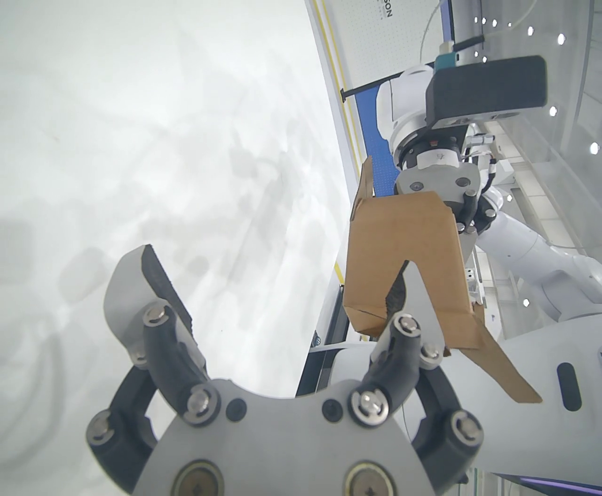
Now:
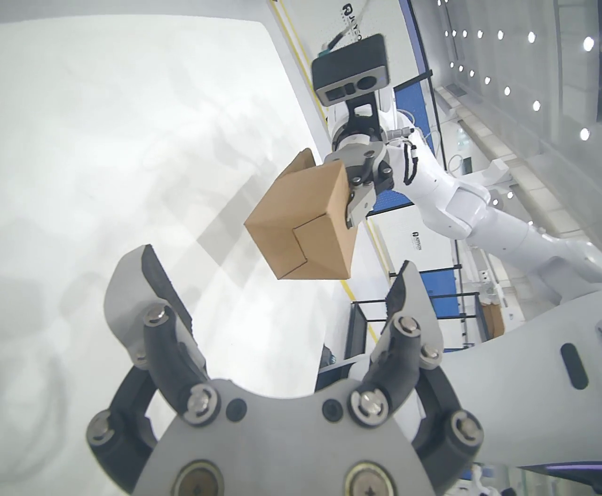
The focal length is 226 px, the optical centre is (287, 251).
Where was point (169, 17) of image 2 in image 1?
out of view
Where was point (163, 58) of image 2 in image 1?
out of view
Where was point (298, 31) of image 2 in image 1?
out of view
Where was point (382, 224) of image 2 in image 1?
hidden
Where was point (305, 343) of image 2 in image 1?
[298, 330]
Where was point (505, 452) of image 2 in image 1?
[482, 458]
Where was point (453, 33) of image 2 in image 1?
[483, 20]
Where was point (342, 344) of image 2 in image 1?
[326, 327]
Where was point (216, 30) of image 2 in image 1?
out of view
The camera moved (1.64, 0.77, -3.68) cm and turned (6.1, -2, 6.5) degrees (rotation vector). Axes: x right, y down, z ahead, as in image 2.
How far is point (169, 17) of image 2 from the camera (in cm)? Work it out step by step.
Match in image 1: out of view, so can't triangulate
Estimated depth ≈ 26.4 cm
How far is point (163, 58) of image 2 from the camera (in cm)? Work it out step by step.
Match in image 1: out of view, so can't triangulate
Estimated depth ≈ 25.2 cm
